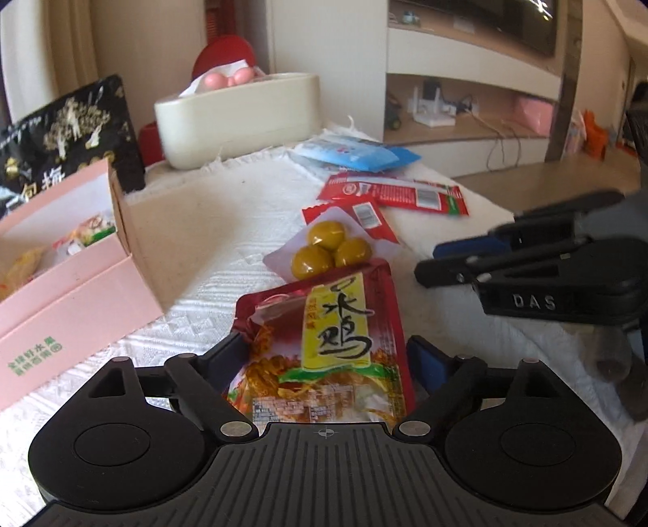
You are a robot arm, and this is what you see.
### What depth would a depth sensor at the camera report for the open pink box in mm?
119mm

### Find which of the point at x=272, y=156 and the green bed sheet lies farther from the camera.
can't see any green bed sheet

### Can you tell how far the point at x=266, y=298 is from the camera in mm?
147mm

